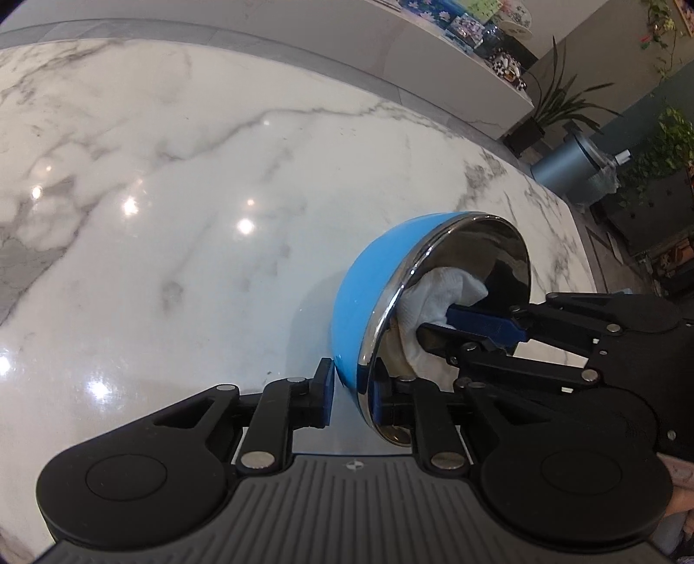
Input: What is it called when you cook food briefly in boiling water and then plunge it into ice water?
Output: Blanching
Input: Compare the grey bin at pixel (564, 169) with the bowl at pixel (369, 286): which one is closer to the camera?
Output: It's the bowl.
Input: Taking depth into account, what's the distance between the spot at (272, 171) and the towel at pixel (433, 299)?
Output: Looks like 15.2 centimeters.
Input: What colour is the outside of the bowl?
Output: The outside of the bowl is light blue.
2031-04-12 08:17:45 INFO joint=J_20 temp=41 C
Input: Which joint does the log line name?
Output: J_20
Input: How far is the white marble table at pixel (173, 195) from me, looking through this camera?
Output: I'd say 18.7 centimeters.
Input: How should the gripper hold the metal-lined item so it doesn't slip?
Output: Grip the rim firmly and steadily
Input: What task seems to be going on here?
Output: A bowl is being held tilted while its inside is wiped with a white cloth.
Input: Report the depth value at the towel at pixel (433, 299).
Output: Its depth is about 18.9 centimeters.
